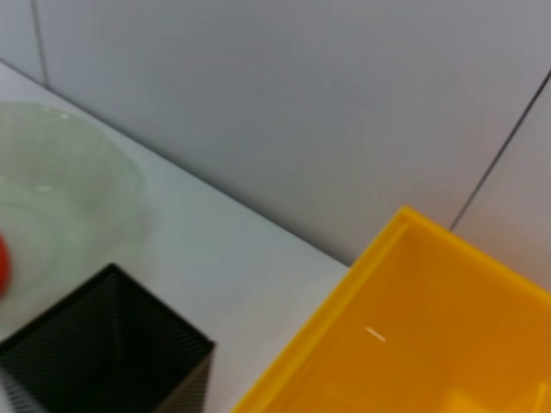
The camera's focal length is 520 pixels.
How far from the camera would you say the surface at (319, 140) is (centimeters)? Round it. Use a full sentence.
The camera sees the surface at (319, 140) at a depth of 39 cm.

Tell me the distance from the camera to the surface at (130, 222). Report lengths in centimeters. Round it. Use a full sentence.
The scene depth at the surface at (130, 222) is 39 cm.

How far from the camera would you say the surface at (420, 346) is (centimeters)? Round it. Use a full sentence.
In camera coordinates, the surface at (420, 346) has a depth of 39 cm.

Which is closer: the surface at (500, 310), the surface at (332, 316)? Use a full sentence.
Looking at the surface at (500, 310) and the surface at (332, 316), the camera sits closer to the surface at (332, 316).

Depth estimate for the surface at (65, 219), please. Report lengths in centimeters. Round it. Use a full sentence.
The surface at (65, 219) appears at a camera distance of 42 cm.

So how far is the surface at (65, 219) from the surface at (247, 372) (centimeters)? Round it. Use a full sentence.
Between the surface at (65, 219) and the surface at (247, 372), the distance is 19 cm.

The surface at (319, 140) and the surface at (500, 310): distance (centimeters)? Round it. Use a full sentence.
Between the surface at (319, 140) and the surface at (500, 310), the distance is 17 cm.

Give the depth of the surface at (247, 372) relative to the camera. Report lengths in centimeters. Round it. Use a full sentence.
From the viewpoint of this photo, the surface at (247, 372) is 37 cm away.

